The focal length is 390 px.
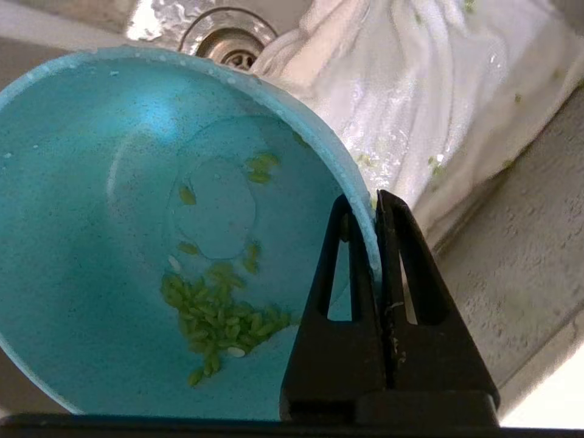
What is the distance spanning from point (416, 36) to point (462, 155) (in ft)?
0.364

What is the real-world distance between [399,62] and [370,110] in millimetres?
47

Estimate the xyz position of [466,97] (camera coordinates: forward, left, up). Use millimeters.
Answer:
(329, -153, 107)

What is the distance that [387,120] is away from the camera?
1.148 ft

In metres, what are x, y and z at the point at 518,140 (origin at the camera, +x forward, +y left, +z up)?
(0.322, -0.197, 0.069)

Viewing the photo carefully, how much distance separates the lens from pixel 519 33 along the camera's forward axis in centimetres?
30.8

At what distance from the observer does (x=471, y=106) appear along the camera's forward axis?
12.96 inches

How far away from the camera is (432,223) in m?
0.366

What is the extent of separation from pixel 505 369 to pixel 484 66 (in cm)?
25.0

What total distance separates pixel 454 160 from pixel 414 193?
0.047m

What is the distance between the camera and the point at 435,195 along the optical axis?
1.172ft

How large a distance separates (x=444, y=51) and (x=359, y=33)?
75 mm

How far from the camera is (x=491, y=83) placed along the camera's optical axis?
1.052ft

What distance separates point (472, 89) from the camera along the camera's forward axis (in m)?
0.326

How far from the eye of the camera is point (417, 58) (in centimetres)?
33.2

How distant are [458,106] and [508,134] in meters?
0.050

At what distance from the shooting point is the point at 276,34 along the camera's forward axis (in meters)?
0.377

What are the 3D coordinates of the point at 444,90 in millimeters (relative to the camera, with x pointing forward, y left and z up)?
(332, -134, 113)
